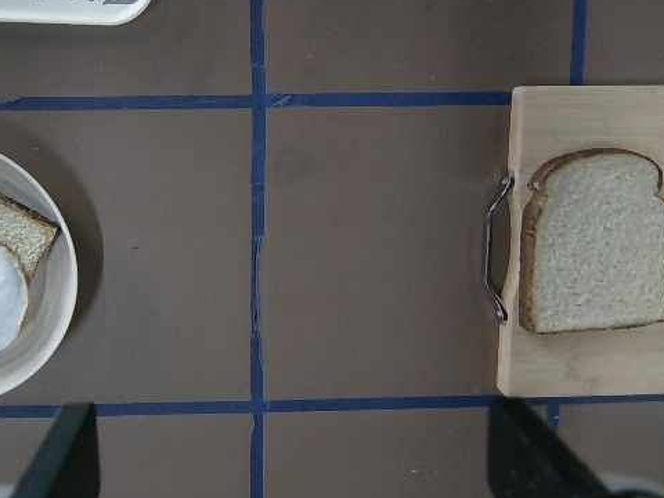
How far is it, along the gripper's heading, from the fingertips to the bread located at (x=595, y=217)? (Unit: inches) 12.0
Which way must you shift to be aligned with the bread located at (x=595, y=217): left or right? right
